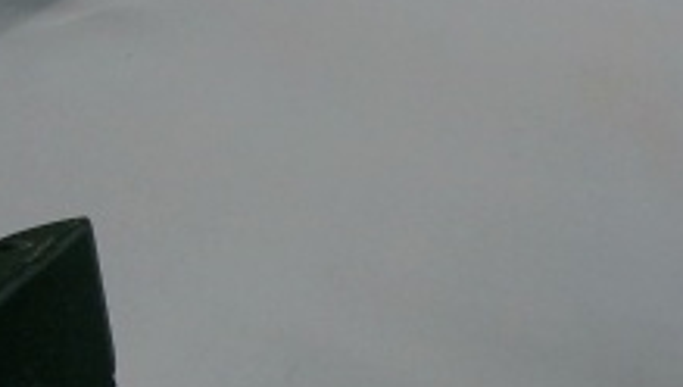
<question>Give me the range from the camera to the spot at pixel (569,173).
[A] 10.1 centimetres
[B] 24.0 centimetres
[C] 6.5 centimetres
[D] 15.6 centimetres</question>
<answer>B</answer>
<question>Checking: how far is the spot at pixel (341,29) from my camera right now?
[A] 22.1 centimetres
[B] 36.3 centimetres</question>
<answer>B</answer>
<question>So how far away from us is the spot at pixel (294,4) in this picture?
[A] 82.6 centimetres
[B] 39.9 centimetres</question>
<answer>B</answer>
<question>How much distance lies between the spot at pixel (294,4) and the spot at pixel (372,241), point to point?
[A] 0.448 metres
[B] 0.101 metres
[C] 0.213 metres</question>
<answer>C</answer>
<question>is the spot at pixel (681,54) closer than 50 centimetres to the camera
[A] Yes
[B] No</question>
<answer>A</answer>
